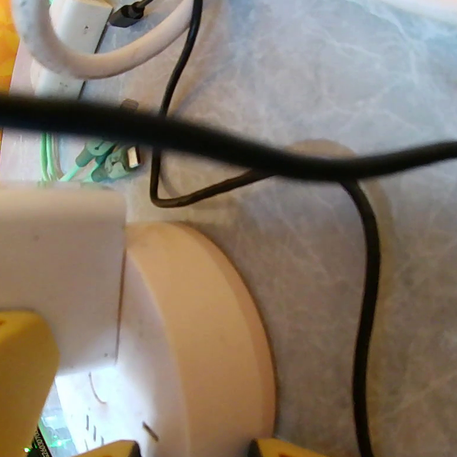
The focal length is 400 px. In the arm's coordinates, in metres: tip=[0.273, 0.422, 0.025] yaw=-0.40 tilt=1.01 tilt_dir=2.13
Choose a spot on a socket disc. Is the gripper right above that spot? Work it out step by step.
Socket disc: at (192, 348)
Spot straight below the gripper: (191, 440)
Offset right in the picture ≈ 0.003 m
Offset up in the picture ≈ 0.025 m
Picture right, in the arm's axes = (cos(yaw), sin(yaw)) = (cos(-0.40), sin(-0.40)) = (0.921, -0.389)
Picture up, in the arm's axes = (-sin(yaw), cos(yaw)) = (0.389, 0.921)
Move = offset right × picture right + offset up × picture up = 0.003 × (0.921, -0.389) + 0.025 × (0.389, 0.921) = (0.012, 0.022) m
Target = tip + move = (0.273, 0.422) + (0.012, 0.022) = (0.285, 0.444) m
Distance to move = √(0.012² + 0.022²) = 0.025 m
Lined up (within 0.02 m)? 0.025 ≥ 0.02, so no
